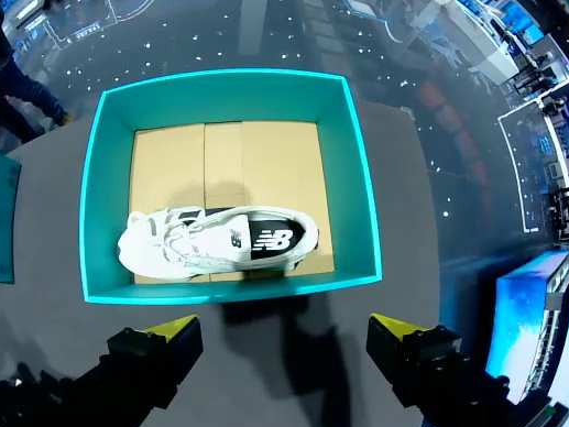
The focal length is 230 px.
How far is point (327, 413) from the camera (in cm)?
37.6
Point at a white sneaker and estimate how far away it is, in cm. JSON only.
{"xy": [177, 243], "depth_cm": 27.1}
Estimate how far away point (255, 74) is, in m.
0.267
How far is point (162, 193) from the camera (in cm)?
35.4
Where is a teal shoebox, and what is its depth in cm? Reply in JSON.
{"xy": [231, 95], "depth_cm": 30.7}
